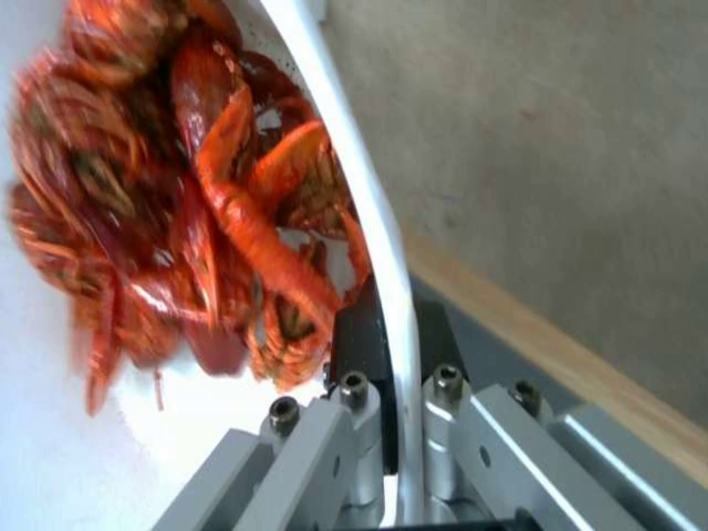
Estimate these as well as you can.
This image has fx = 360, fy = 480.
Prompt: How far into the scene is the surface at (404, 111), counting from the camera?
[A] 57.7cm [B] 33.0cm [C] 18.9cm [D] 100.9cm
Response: D

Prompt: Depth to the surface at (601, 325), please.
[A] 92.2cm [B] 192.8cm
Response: A

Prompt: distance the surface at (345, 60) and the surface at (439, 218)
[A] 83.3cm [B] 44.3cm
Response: B

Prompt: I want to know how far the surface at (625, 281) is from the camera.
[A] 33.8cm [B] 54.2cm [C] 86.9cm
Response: C

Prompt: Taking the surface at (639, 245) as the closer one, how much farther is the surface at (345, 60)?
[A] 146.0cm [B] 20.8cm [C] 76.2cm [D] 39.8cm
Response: B

